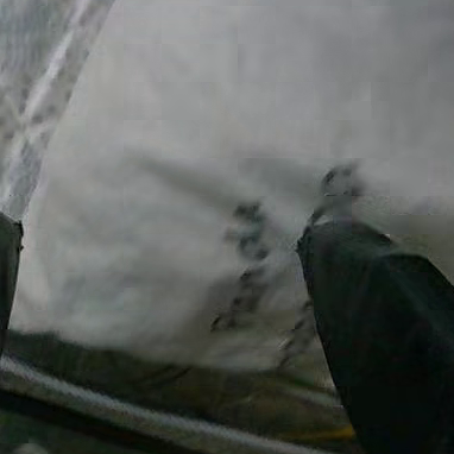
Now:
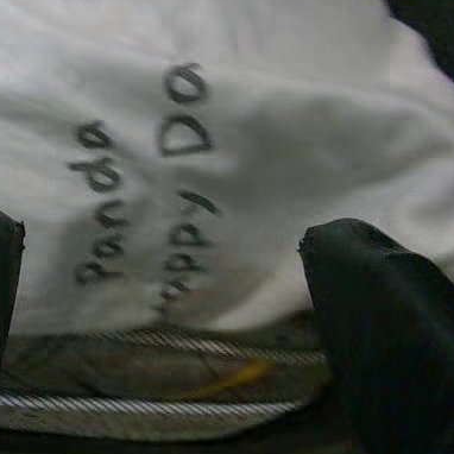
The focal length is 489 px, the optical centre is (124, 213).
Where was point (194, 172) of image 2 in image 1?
hidden
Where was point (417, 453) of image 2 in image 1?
on the gripper
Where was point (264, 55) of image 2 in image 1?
[419, 153]
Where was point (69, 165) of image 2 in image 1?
[224, 234]
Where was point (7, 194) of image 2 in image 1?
[166, 249]
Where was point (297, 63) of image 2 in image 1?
[453, 162]
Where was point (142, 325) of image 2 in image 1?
[261, 370]
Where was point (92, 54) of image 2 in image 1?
[256, 142]
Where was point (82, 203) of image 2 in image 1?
[230, 267]
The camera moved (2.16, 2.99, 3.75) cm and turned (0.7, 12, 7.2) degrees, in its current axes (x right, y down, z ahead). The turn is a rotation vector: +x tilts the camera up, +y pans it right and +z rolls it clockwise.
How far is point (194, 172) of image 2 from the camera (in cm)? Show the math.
Match in image 1: hidden, so can't triangulate
Depth ~ 20.5 cm
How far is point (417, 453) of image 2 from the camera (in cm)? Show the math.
Match in image 1: it moves with the camera, so can't triangulate
Depth ~ 6.7 cm
